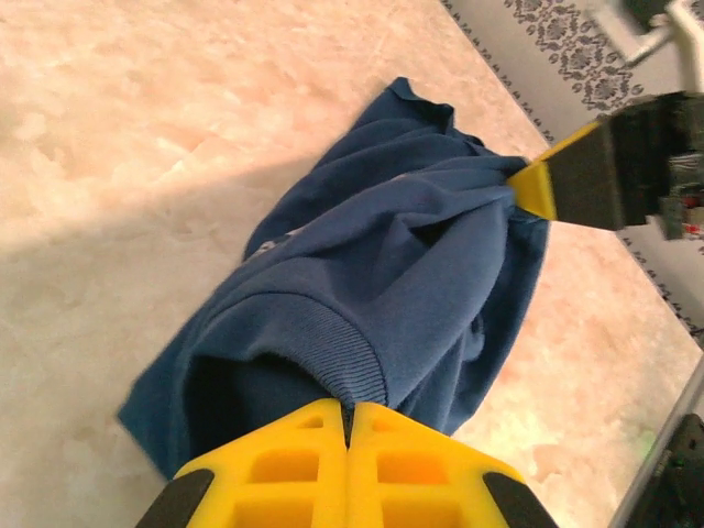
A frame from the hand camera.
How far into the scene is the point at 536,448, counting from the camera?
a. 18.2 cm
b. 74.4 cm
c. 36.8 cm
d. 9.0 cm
c
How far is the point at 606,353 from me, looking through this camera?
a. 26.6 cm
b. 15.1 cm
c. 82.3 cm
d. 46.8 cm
d
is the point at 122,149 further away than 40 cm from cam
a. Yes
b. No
b
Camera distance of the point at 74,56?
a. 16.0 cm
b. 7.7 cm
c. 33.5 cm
c
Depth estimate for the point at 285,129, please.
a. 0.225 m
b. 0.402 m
b
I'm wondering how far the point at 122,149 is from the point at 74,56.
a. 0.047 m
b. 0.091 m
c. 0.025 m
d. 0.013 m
b
